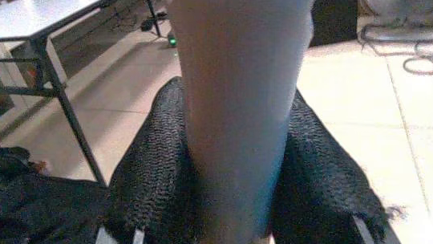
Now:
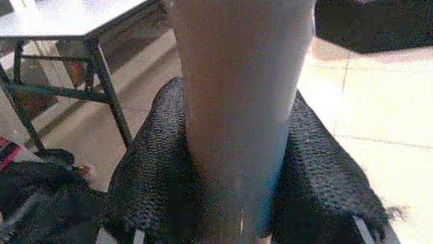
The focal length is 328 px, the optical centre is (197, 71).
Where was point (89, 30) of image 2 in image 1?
[35, 32]
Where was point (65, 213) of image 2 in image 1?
[20, 197]
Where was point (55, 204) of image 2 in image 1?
[11, 191]
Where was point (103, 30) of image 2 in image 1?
[48, 32]
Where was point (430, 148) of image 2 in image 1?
[340, 124]
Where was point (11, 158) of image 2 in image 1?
out of view
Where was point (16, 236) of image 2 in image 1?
out of view
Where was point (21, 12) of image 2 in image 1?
out of view
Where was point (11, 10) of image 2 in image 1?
out of view
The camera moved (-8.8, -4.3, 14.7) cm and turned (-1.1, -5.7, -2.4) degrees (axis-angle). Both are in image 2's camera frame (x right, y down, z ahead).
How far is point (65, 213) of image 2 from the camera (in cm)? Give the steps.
Match in image 1: (20, 197)
Lens distortion: small
Corrected for the turn = (20, 197) rotated by (1.1, 5.7, 2.4) degrees = (57, 178)
Disparity in y = 178 - 213 = -35 px
Pixels from centre = 178 - 71 = 107 px
Depth = (focal length × move down - pixels from centre × move ahead) / disparity = (328 × (-4.3) - 107 × 14.7) / (-35) = (-1410.4 - 1572.9) / (-35) = -2983.3 / (-35) = 85.2 cm
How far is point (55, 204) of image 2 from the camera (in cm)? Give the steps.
Match in image 1: (11, 191)
Lens distortion: small
Corrected for the turn = (11, 191) rotated by (1.1, 5.7, 2.4) degrees = (49, 171)
Disparity in y = 171 - 204 = -33 px
Pixels from centre = 171 - 71 = 100 px
Depth = (focal length × move down - pixels from centre × move ahead) / disparity = (328 × (-4.3) - 100 × 14.7) / (-33) = (-1410.4 - 1470) / (-33) = -2880.4 / (-33) = 87.3 cm
